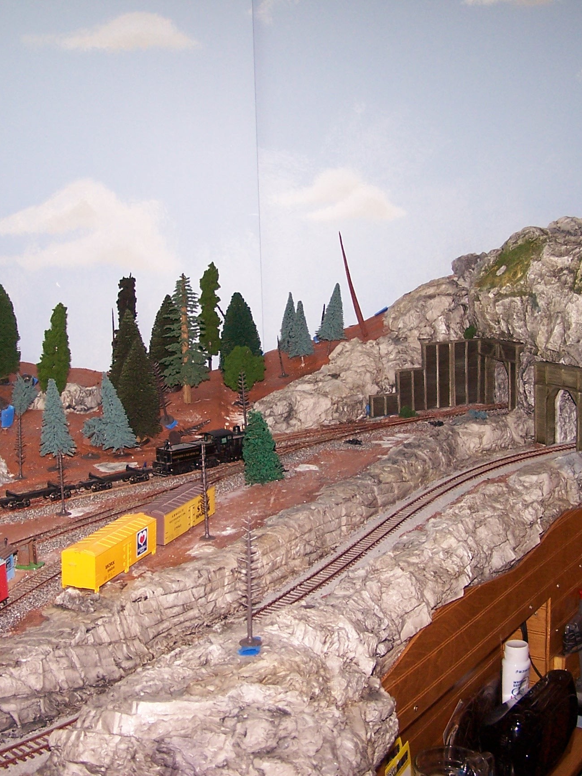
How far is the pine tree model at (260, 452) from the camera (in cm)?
159.1
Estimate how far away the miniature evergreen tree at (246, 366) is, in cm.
184.4
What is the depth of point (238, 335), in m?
1.87
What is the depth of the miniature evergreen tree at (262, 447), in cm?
159.1
